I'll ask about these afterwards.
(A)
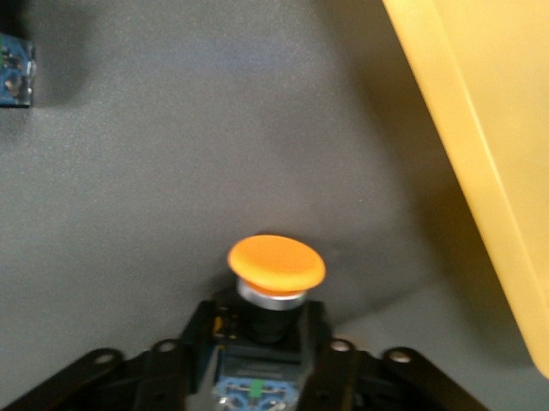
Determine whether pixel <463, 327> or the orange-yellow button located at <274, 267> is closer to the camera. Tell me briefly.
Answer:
The orange-yellow button located at <274, 267>.
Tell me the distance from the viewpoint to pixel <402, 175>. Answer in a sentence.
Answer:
That's 15.2 cm.
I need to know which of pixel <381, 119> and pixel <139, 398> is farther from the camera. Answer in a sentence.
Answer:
Pixel <381, 119> is farther.
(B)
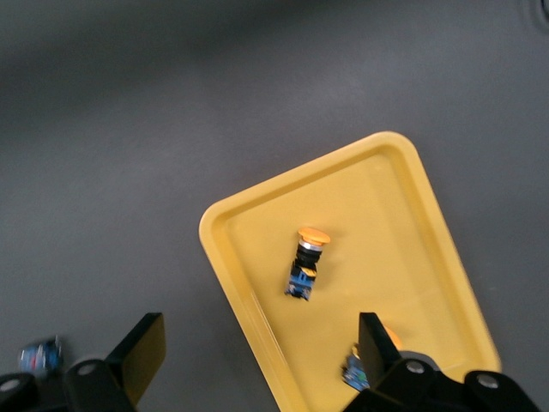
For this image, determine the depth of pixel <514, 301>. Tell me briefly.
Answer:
Depth: 40.6 cm.
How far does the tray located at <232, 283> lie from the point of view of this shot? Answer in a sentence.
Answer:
It's about 39.4 cm away.
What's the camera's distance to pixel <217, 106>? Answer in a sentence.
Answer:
The depth is 40.3 cm.
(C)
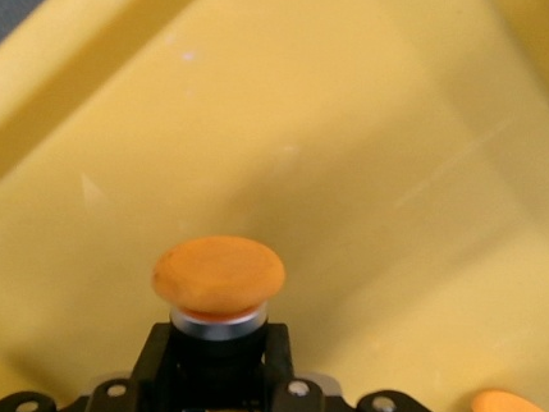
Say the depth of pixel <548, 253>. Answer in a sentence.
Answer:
That's 20.6 cm.
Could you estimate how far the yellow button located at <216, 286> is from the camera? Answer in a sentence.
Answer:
I'd estimate 13.6 cm.
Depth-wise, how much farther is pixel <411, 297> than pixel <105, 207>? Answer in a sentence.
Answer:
Depth difference is 3.3 cm.
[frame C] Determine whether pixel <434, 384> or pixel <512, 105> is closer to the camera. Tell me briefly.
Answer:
Closer: pixel <512, 105>
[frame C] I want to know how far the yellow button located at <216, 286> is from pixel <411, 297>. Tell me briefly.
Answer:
Approximately 9.7 cm.
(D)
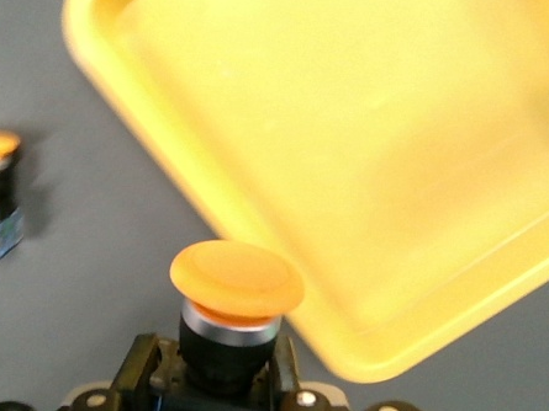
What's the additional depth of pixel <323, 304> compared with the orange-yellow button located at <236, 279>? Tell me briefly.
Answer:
Just about 21.4 cm.
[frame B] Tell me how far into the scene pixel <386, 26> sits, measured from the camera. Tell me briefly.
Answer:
37.9 cm, roughly.
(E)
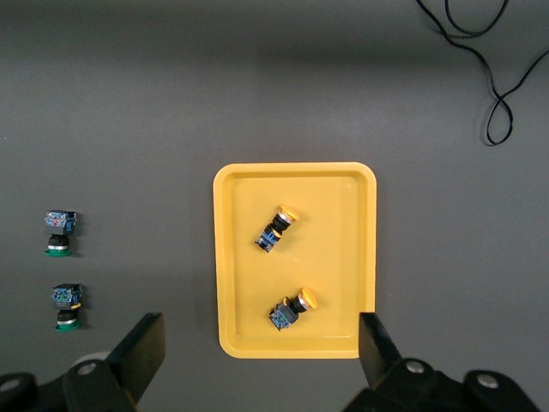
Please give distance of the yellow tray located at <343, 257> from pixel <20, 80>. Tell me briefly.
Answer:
Just about 64.1 cm.
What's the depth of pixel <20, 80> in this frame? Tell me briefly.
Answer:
Around 57.4 cm.
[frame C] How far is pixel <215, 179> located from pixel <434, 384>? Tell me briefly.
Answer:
About 13.2 cm.
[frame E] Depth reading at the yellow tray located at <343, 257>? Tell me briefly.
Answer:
Somewhere near 57.6 cm.
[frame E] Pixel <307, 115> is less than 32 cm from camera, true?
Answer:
no
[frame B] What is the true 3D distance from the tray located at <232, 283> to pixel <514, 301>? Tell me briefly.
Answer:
Close to 34.6 cm.
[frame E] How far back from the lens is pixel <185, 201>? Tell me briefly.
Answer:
Somewhere near 58.2 cm.
